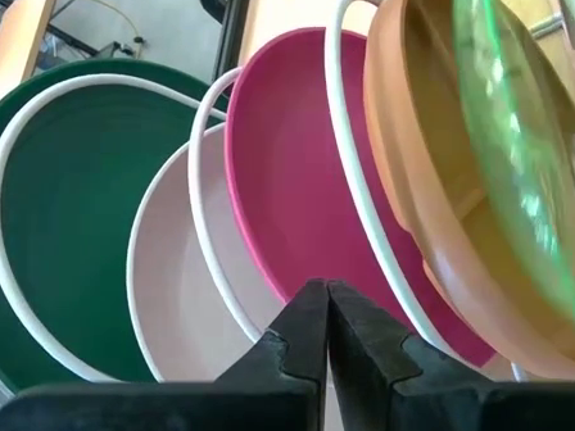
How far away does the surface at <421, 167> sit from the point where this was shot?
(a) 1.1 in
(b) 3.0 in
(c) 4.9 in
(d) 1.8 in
c
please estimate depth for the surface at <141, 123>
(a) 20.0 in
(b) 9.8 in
b
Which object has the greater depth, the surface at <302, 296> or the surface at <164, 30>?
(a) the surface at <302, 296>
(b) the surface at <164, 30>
b
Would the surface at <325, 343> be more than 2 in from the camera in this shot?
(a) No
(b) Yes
b
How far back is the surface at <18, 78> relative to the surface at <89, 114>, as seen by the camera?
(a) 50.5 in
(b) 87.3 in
a
